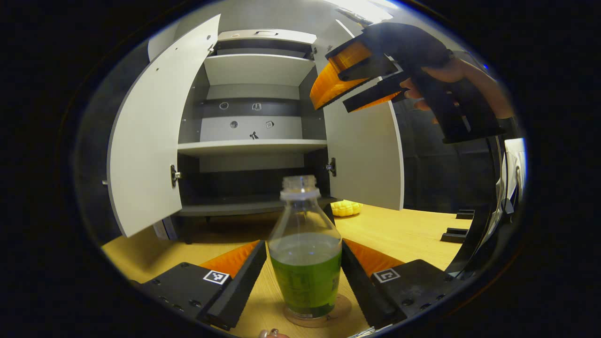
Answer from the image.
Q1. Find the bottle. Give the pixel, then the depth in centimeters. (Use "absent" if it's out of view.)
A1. (306, 256), 9.7cm

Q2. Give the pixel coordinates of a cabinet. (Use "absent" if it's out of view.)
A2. (253, 117)

